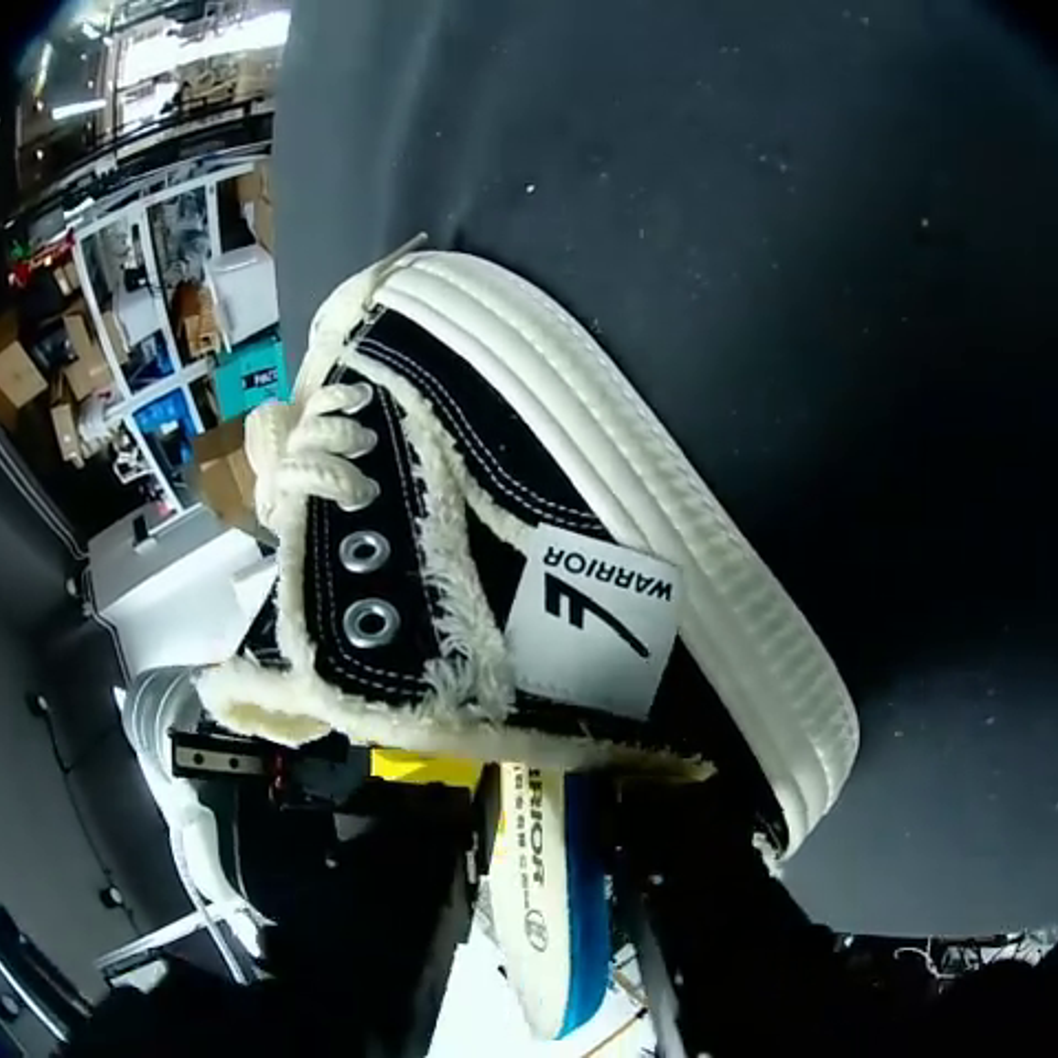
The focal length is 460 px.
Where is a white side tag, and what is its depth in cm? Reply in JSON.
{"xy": [591, 627], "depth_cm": 8.9}
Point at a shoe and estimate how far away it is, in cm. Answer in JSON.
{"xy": [490, 519], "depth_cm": 10.2}
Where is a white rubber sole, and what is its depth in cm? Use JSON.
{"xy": [763, 660], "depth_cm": 9.0}
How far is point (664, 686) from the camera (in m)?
0.088
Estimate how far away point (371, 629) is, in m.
0.084
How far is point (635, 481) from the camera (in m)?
0.102
